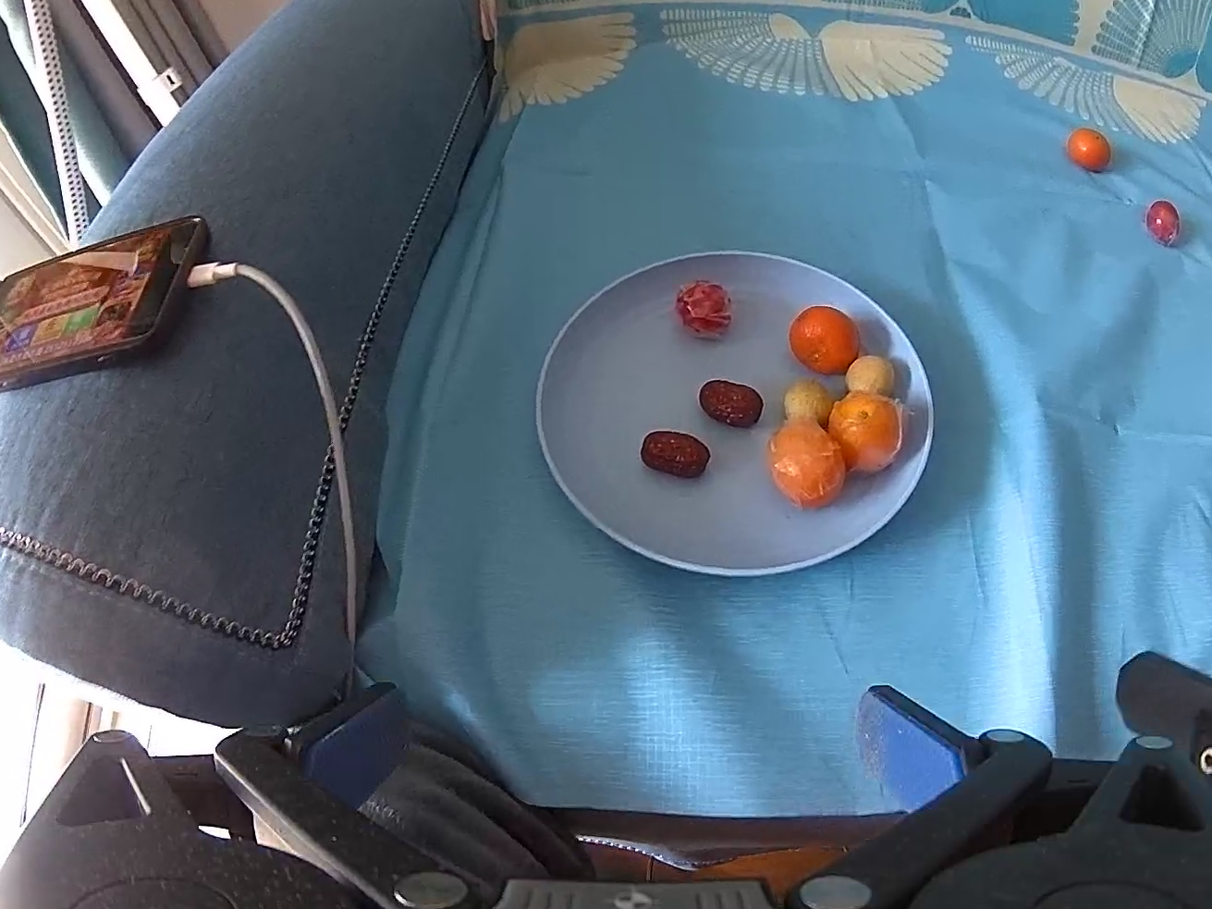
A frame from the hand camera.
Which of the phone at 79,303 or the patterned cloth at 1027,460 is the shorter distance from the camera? It's the phone.
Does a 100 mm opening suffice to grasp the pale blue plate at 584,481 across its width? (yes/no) no
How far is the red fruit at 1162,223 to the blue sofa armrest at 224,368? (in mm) It comes to 599 mm.
